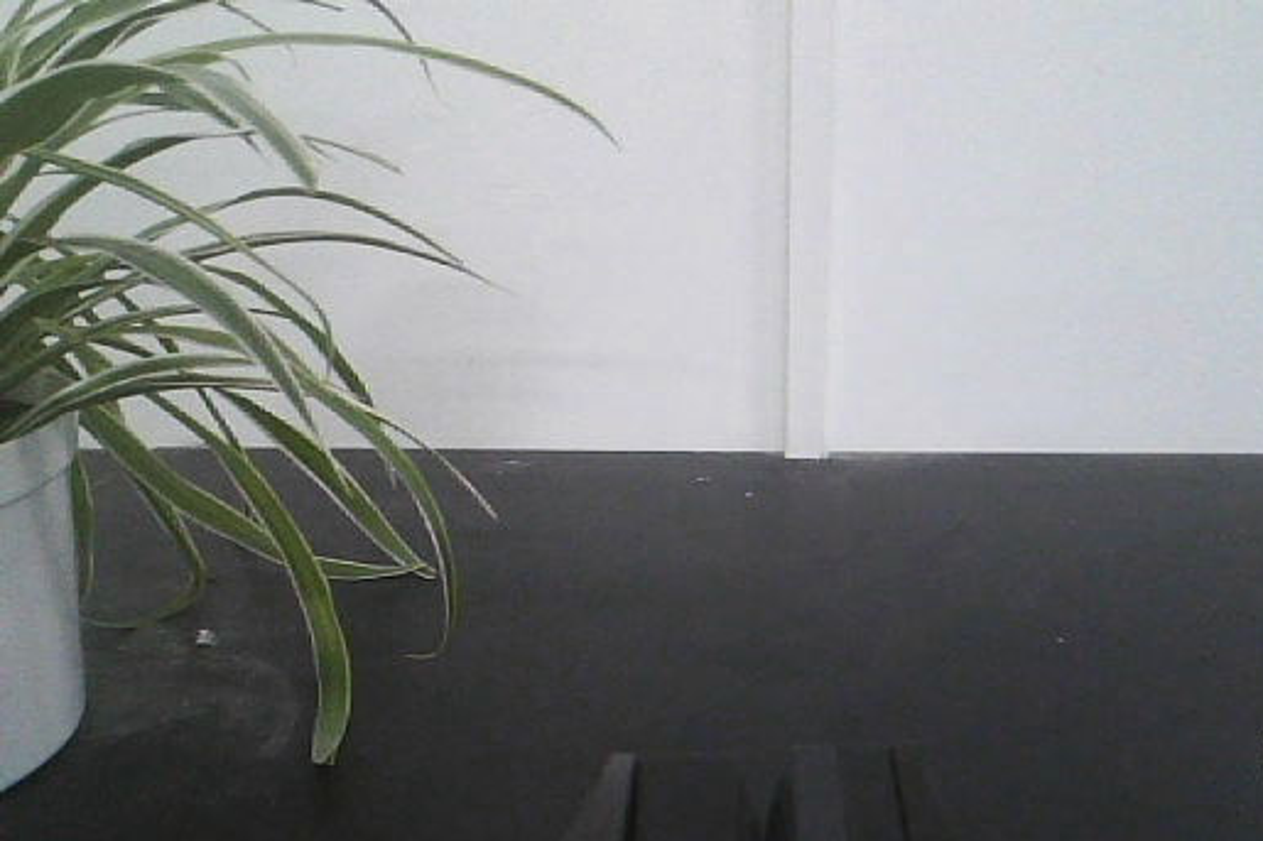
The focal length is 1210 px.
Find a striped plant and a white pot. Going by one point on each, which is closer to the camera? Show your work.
Striped plant: at (192, 280), depth ~ 32.9 cm
White pot: at (40, 631), depth ~ 43.6 cm
Compare the depths: 32.9 < 43.6
Closer to the camera: striped plant
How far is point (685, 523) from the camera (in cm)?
68.6
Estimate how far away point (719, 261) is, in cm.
76.2
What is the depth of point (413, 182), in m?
0.743
